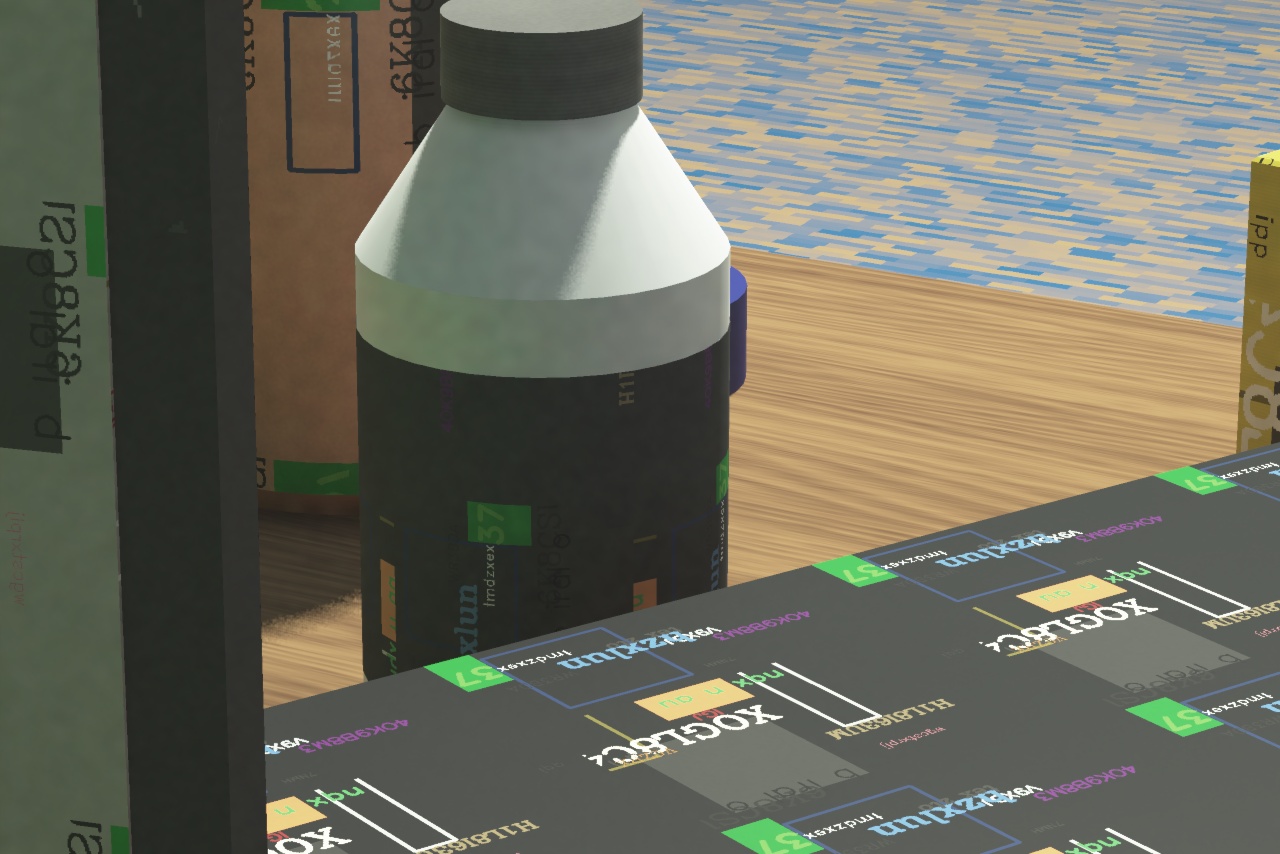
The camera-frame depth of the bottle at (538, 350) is fifty-nine centimetres.
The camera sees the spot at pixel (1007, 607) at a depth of fifty-five centimetres.
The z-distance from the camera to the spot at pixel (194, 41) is thirty-two centimetres.
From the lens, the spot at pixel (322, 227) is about seventy-two centimetres away.
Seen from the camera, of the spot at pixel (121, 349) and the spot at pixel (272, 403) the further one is the spot at pixel (272, 403).
